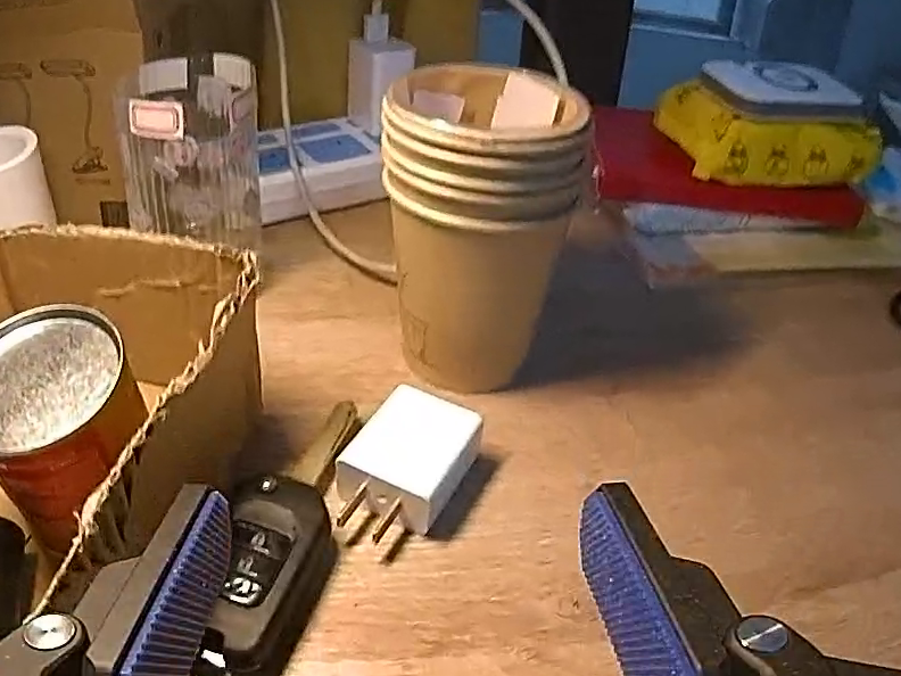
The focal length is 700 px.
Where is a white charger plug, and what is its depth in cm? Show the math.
Pixel: (410, 460)
Endpoints: (353, 437), (463, 481)
Size in the image = √((463 − 353)² + (481 − 437)²) = 118 px
Physical size ≈ 3.9 cm
Distance = focal length × physical size / size in the image = 700 × 3.9 / 118 = 23.1 cm
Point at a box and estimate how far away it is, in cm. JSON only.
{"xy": [199, 363], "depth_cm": 18.4}
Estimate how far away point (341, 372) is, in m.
0.285
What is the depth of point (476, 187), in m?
0.214
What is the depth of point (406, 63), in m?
0.393
